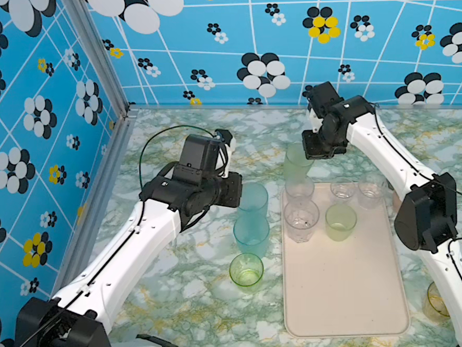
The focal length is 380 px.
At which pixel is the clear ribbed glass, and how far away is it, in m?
(342, 190), 1.009 m
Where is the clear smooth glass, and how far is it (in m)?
(300, 216), 0.957 m
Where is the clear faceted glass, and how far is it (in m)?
(371, 187), 1.009 m
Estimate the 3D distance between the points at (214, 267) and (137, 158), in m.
0.407
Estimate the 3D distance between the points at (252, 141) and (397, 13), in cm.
53.7
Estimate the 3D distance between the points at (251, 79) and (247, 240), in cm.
50.4
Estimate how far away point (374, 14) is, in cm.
102.6
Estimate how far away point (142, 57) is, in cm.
113.2
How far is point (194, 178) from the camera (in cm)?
62.8
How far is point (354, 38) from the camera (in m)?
1.092
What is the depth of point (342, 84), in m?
1.213
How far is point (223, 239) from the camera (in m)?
0.948
